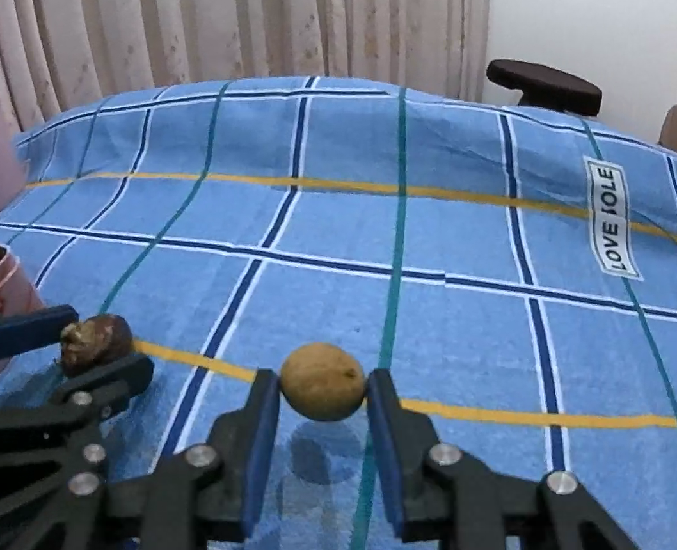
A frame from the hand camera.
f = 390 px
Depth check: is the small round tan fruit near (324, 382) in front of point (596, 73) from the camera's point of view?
yes

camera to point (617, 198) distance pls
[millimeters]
224mm

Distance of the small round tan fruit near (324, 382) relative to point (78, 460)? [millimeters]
75mm

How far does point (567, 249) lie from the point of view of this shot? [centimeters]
22.3cm

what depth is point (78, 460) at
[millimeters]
79mm

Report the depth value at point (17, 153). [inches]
13.7in

